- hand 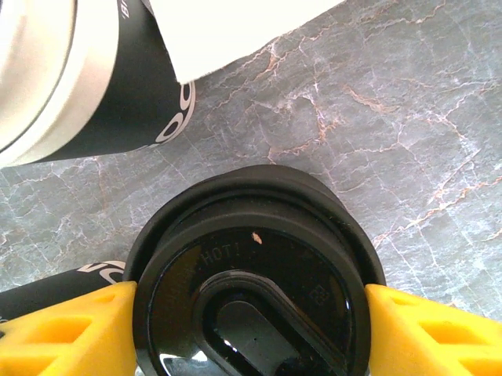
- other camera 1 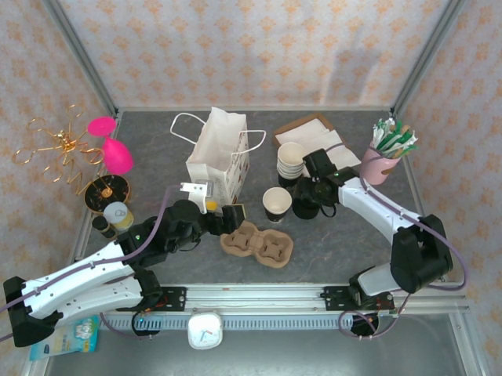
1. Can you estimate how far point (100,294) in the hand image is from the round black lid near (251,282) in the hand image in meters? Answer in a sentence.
The estimated distance from point (100,294) in the hand image to the round black lid near (251,282) in the hand image is 0.041 meters.
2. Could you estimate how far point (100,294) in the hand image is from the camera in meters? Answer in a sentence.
The z-distance from the camera to point (100,294) in the hand image is 0.082 meters.
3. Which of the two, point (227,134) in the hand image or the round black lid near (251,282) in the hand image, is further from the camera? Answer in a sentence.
Comparing how far point (227,134) in the hand image and the round black lid near (251,282) in the hand image are from the camera, the farther is point (227,134) in the hand image.
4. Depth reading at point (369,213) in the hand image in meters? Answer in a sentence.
The camera is separated from point (369,213) in the hand image by 0.167 meters.
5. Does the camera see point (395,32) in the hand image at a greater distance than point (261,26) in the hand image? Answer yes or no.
Yes
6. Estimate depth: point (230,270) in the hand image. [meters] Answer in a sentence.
Along the camera's viewing axis, point (230,270) in the hand image is 0.085 meters out.
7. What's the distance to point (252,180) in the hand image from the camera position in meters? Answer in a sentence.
The distance from the camera to point (252,180) in the hand image is 0.096 meters.
